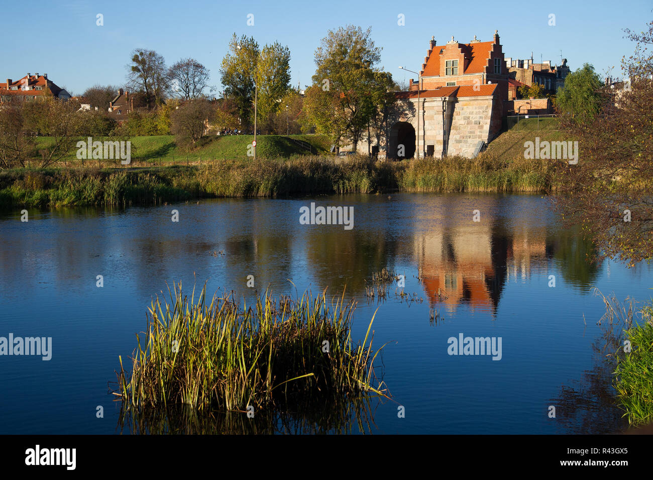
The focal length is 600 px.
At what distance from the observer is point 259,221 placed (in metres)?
24.8

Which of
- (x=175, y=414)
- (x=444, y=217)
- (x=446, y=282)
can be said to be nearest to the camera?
(x=175, y=414)

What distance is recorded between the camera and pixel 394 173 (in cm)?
4225

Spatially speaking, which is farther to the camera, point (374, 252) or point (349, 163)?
point (349, 163)

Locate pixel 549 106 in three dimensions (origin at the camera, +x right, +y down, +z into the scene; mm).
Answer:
(24654, -14731, 66500)

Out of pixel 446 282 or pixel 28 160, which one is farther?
pixel 28 160

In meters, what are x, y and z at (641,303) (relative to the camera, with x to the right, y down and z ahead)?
(6.20, 1.24, 11.81)

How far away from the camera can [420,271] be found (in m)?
15.3

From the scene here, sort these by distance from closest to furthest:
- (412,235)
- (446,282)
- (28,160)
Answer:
(446,282), (412,235), (28,160)

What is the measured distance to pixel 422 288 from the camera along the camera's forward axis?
13.4 metres

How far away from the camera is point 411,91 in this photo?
203ft

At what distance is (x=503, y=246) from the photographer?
19109 millimetres

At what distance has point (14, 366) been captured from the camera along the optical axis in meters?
8.71

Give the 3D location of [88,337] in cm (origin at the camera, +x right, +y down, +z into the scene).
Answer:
(-394, 161, 993)

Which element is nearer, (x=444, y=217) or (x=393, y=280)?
(x=393, y=280)

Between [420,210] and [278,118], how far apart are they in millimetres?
43237

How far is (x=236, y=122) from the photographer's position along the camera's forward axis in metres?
64.4

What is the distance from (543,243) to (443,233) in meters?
3.59

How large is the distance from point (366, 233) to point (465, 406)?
48.5 feet

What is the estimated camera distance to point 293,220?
25.3 meters

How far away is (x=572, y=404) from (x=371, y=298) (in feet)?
18.3

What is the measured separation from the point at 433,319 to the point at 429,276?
12.6 ft

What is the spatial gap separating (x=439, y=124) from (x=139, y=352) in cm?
5340
